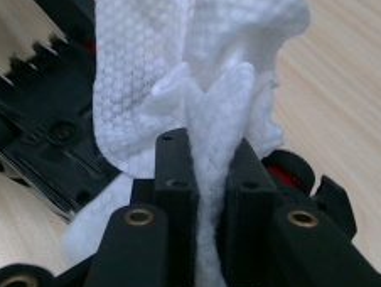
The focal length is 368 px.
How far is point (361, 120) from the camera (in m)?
0.178
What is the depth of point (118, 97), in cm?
10.7
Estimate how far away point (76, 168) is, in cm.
10.9
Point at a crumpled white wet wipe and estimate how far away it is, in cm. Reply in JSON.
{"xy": [188, 56], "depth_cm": 9.8}
